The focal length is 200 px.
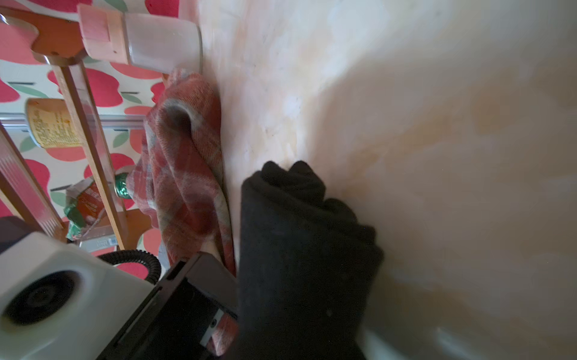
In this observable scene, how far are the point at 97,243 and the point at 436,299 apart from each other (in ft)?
2.335

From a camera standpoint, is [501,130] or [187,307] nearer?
[501,130]

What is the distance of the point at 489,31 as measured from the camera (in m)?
0.049

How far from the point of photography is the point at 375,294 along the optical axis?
8.5 centimetres

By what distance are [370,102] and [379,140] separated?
0.014 m

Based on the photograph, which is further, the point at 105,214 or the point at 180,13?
the point at 105,214

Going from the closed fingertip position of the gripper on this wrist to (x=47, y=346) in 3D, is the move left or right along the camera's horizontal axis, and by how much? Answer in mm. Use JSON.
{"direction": "left", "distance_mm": 100}

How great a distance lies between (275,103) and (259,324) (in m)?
0.110

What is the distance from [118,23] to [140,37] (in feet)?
0.066

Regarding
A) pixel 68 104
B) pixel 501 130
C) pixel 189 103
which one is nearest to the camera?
pixel 501 130

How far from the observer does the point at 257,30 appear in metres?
0.139

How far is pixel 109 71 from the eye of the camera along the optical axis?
51.7cm

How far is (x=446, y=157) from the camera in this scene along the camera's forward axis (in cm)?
5.9

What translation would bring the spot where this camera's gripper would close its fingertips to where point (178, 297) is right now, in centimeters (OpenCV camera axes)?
(-6.1, 1.2, 1.5)

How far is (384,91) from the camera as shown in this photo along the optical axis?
0.233ft

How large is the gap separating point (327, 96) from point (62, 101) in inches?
18.10

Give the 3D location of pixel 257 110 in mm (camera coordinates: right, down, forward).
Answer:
(-23, -45, 150)

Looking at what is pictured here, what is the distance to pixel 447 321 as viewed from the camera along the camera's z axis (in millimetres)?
64

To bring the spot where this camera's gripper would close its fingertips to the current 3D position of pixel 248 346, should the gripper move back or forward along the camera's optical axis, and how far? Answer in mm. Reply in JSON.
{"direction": "back", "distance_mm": 36}

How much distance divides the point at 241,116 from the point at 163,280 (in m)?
0.126

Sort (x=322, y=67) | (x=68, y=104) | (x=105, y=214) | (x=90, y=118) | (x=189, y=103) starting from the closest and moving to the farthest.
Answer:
1. (x=322, y=67)
2. (x=189, y=103)
3. (x=68, y=104)
4. (x=90, y=118)
5. (x=105, y=214)

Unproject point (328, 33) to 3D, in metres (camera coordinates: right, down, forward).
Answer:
(0.017, -0.058, 0.088)

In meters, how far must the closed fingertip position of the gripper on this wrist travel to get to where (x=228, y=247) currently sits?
0.165

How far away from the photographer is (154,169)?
0.875ft

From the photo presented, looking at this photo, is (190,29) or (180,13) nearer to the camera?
(190,29)

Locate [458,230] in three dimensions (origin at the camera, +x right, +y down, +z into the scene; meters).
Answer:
(0.049, 0.015, 0.059)

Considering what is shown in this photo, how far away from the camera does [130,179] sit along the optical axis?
15.19 inches
